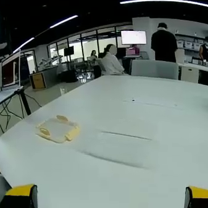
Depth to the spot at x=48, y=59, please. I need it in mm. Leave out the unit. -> 5014
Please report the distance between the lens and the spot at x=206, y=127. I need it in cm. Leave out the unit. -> 35.6
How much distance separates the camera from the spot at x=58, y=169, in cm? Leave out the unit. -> 28.6
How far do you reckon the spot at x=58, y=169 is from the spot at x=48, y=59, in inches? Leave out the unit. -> 222.7
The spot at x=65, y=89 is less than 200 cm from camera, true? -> No
